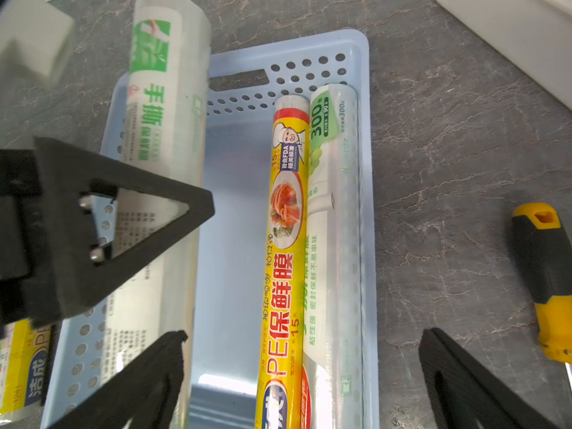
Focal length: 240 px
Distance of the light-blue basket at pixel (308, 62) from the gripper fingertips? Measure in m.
Roughly 0.220 m

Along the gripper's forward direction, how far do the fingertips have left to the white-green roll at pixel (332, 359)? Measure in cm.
Roughly 5.7 cm

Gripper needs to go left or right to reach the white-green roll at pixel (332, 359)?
Right

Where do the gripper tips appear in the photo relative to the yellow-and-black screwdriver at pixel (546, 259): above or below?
Below

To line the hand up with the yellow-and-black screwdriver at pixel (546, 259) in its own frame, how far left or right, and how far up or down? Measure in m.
0.181 m right, 0.022 m down

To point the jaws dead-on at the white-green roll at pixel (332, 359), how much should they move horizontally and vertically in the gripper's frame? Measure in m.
0.024 m right, 0.089 m down

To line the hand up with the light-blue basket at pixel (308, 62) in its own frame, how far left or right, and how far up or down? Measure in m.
0.006 m right, 0.102 m up

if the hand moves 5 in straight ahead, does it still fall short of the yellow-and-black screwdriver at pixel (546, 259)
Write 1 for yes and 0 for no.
0

